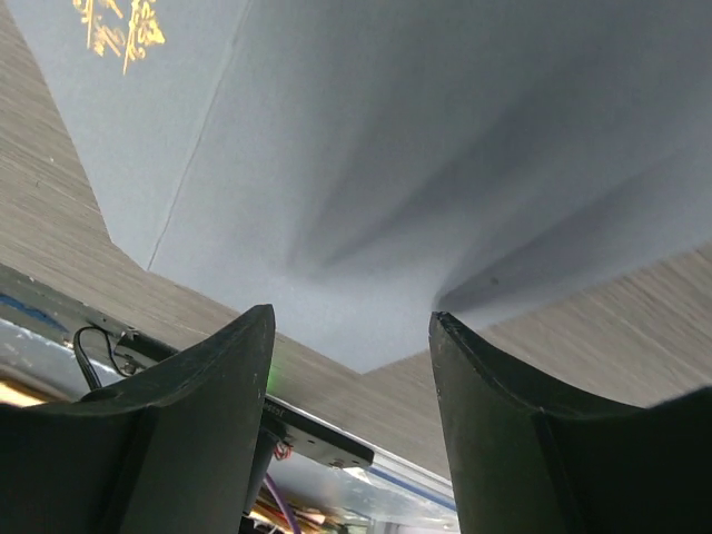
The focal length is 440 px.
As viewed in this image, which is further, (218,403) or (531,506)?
(218,403)

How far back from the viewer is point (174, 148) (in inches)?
5.09

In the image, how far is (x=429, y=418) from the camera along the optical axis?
0.246 meters

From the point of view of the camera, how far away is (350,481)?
450mm

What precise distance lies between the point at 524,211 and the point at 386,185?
3.6 centimetres

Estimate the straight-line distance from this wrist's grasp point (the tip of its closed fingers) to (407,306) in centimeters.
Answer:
2.4

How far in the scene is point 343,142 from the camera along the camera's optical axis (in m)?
0.110

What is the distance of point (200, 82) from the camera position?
0.353 ft

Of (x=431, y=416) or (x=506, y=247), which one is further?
(x=431, y=416)

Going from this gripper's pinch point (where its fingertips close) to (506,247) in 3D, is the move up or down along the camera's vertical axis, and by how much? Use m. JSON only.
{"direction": "up", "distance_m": 0.023}

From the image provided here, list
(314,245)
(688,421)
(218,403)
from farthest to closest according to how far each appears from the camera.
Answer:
(314,245)
(218,403)
(688,421)

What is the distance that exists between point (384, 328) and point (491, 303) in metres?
0.050

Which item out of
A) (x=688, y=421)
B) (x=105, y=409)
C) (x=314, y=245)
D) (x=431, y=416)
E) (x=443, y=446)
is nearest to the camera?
(x=688, y=421)

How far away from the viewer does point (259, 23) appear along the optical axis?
0.300ft

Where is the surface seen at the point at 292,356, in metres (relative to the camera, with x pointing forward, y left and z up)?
(0.231, 0.035, -0.048)

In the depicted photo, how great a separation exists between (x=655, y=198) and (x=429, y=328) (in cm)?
8.2

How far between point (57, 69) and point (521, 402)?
0.462 feet

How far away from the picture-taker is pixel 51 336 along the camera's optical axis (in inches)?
12.65

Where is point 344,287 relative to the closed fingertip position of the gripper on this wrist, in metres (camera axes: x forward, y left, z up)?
(0.014, 0.002, 0.010)

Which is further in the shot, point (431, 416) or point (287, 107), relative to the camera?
point (431, 416)

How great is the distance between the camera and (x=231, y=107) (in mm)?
111

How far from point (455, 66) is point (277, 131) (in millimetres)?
49

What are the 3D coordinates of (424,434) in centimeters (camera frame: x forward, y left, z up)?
(27.0, -4.1, -10.4)

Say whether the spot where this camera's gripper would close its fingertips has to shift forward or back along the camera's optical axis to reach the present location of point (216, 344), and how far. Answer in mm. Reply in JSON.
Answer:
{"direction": "back", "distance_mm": 42}

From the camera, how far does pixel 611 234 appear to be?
0.109m

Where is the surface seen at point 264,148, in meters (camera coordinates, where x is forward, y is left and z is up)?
(0.119, 0.026, 0.032)

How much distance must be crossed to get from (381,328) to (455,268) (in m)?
0.054
